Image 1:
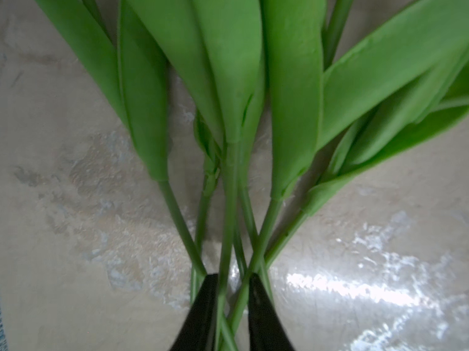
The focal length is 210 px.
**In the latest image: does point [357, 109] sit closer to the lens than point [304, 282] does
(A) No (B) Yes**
(B)

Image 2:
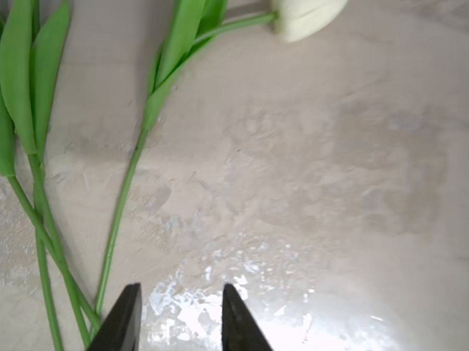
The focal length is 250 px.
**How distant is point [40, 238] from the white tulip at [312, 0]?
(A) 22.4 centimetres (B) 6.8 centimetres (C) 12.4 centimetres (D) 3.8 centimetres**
(A)

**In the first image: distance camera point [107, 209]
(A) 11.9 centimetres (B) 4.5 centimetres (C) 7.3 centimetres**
(A)

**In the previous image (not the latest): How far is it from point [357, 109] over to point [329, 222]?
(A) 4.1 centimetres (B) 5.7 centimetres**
(B)

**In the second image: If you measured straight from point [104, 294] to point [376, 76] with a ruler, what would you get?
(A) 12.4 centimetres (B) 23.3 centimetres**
(B)

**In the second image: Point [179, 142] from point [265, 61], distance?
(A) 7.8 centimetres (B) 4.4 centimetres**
(A)

